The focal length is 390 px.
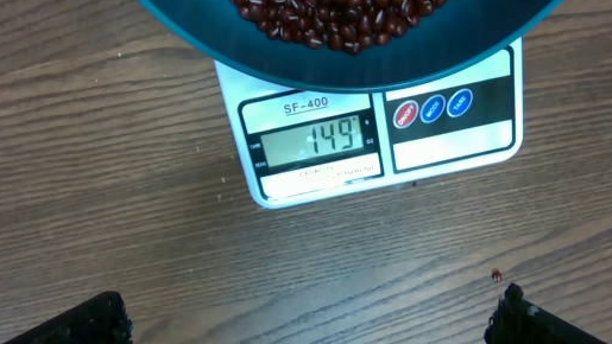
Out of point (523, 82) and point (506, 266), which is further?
point (506, 266)

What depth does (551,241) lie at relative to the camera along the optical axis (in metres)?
0.236

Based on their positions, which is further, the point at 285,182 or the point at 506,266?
the point at 506,266

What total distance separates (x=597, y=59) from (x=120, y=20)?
265mm

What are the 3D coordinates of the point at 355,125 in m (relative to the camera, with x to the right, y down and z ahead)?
(0.026, -0.025, 0.203)

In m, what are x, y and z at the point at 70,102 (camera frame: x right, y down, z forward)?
(-0.131, -0.039, 0.219)

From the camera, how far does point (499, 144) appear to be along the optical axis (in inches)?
8.22

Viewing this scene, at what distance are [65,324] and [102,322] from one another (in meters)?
0.012

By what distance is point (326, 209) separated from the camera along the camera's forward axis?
232mm

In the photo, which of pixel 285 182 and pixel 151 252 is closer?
pixel 285 182

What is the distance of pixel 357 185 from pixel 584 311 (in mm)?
181

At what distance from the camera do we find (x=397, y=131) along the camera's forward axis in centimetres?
20.5

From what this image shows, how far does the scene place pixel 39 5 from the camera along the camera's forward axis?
0.683ft

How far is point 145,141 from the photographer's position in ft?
0.733

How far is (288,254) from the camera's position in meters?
0.238

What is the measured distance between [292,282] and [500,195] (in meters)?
0.139

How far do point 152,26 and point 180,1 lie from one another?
0.300ft

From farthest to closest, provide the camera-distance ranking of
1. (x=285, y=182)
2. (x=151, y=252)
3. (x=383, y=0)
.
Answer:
1. (x=151, y=252)
2. (x=285, y=182)
3. (x=383, y=0)

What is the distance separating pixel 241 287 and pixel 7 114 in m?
0.166

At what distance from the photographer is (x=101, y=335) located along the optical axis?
0.086m

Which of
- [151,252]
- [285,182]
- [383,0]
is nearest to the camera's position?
[383,0]

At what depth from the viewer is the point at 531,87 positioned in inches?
8.52

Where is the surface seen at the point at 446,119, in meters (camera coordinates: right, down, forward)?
(0.075, -0.028, 0.204)
